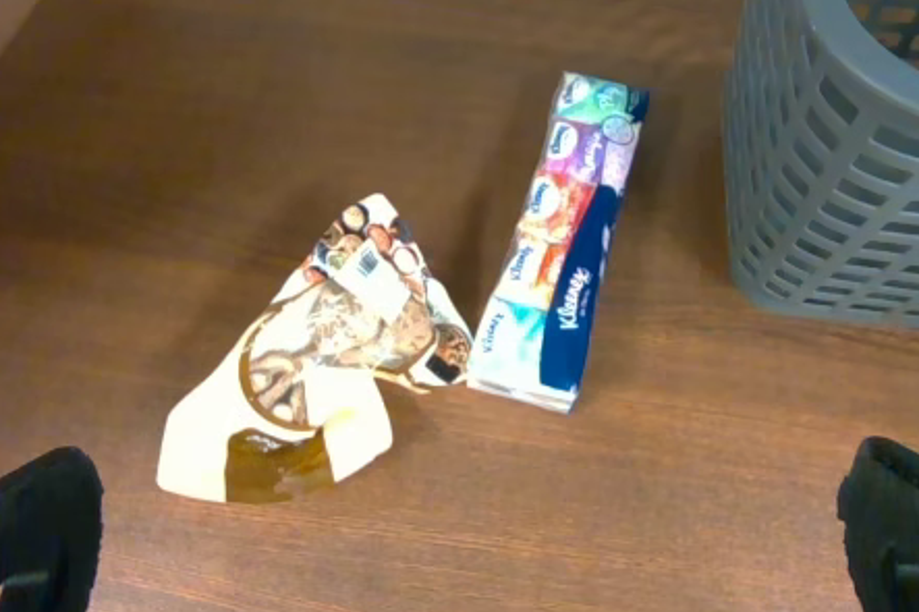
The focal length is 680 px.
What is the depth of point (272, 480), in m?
0.419
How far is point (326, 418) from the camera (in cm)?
43.8
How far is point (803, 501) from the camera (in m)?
0.444
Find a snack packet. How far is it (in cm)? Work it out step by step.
Position in the image: (276, 428)
Endpoints: (225, 501), (425, 268)
Size in the image = √((425 - 225)² + (501 - 268)²) = 307 px
Actual size ≈ 19.1 cm
Distance from the camera = focal length · actual size / size in the image = 680 · 19.1 / 307 = 42.3 cm
